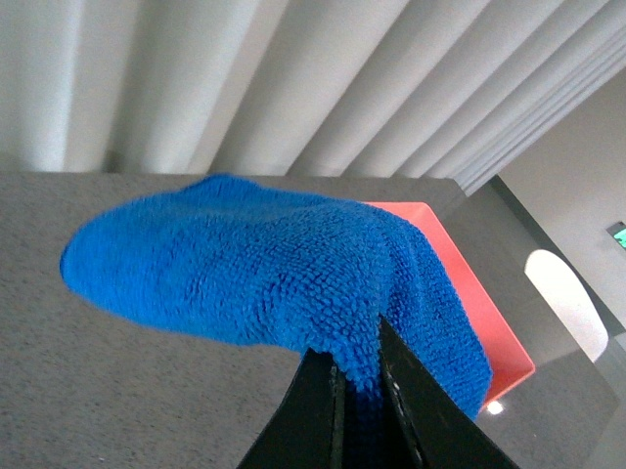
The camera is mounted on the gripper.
the spot at (x=346, y=400)–the spot at (x=171, y=143) distance (centimetres) = 54.2
nearest pick (the spot at (x=441, y=186), the spot at (x=171, y=143)) = spot at (x=171, y=143)
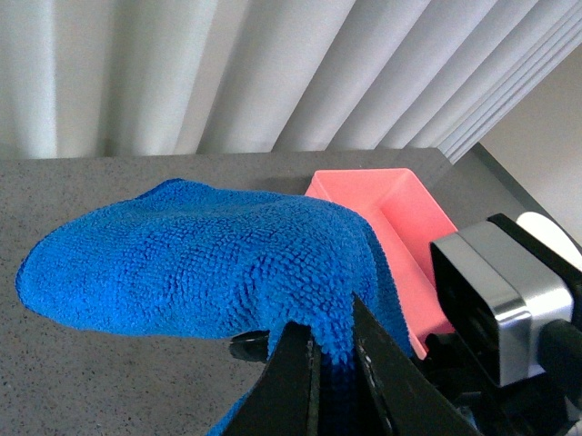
the spot at (x=165, y=243)–the spot at (x=21, y=247) distance (centimetres) = 37.4
nearest pick (the spot at (x=420, y=75), the spot at (x=21, y=247)) = spot at (x=21, y=247)
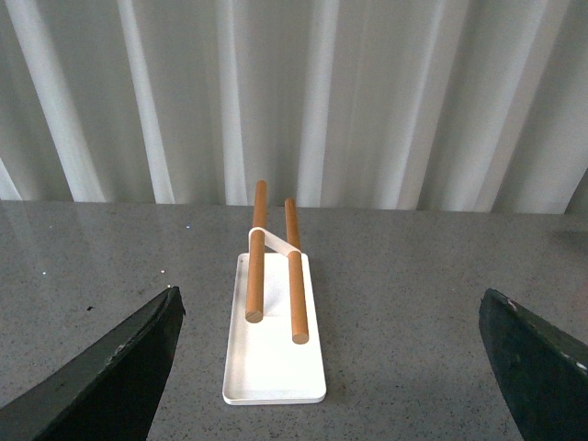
the spot at (x=276, y=204)–the spot at (x=83, y=327) distance (centimetres) = 42.8
nearest pick (the spot at (x=276, y=204), the spot at (x=304, y=17)) = spot at (x=304, y=17)
